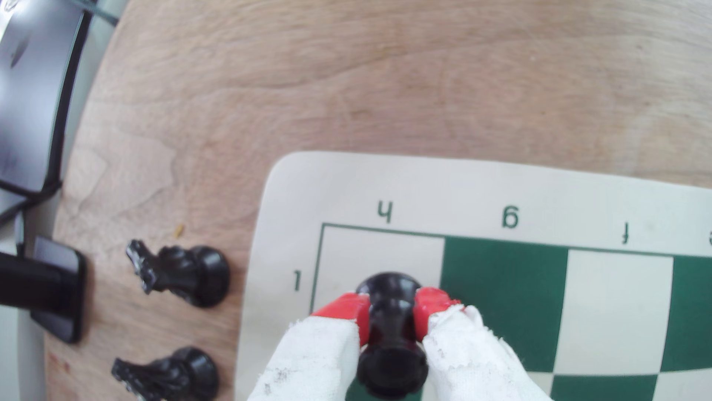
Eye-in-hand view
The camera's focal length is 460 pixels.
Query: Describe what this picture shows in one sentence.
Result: A gripper with red-tipped fingers holds a black chess piece over the corner of a green and white chessboard, with two black knights standing on the wooden table beside it.
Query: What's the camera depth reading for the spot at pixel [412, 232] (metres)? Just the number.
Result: 0.136
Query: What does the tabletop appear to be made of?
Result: The tabletop appears to be made of wood.
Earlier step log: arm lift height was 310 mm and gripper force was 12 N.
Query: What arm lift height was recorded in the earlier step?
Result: 310 mm
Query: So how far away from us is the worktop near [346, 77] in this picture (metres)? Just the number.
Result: 0.154
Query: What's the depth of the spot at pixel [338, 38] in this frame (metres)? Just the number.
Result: 0.158
